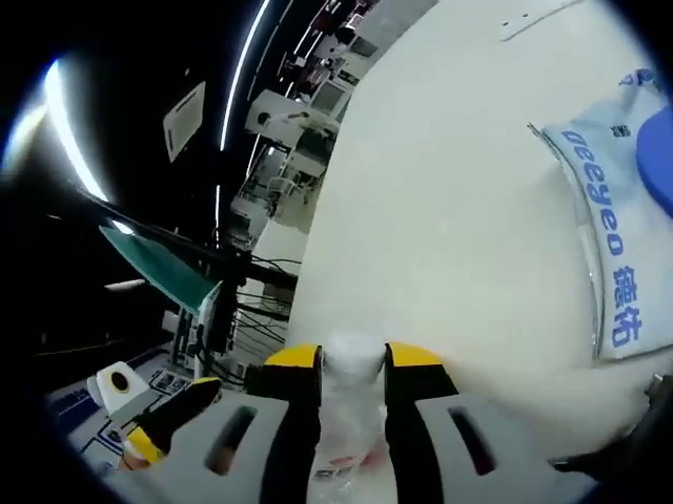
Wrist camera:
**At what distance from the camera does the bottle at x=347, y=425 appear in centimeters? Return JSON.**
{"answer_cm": 14.3}

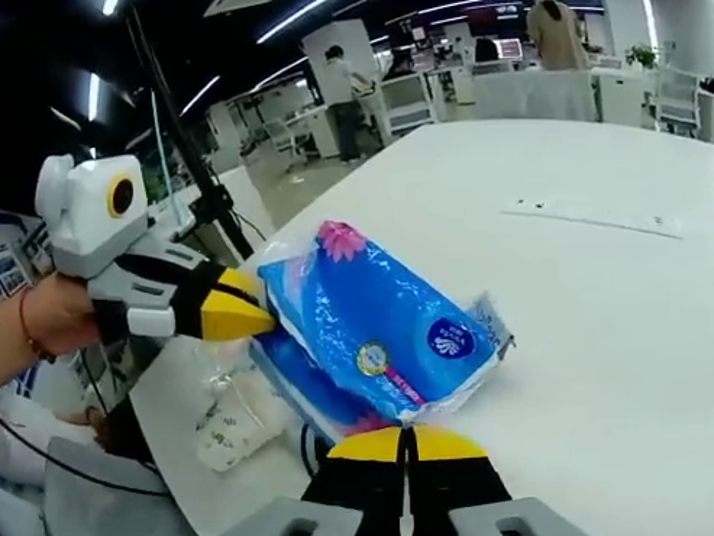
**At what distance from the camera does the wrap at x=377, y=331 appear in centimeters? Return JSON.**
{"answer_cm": 15.5}

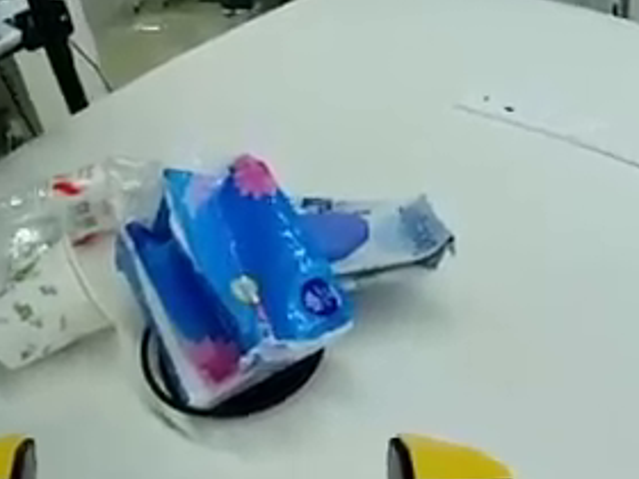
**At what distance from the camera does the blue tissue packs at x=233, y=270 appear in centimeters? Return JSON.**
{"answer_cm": 27.0}

